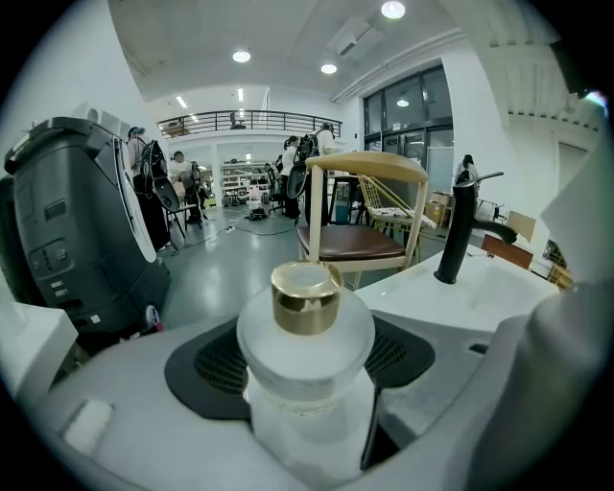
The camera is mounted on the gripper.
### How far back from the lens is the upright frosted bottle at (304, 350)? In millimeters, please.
64 mm

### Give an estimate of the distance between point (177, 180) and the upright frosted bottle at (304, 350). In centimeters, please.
330.0 cm

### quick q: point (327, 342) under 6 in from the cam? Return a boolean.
true

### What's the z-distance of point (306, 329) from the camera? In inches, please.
2.6 in

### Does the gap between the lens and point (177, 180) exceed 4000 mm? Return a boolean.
false

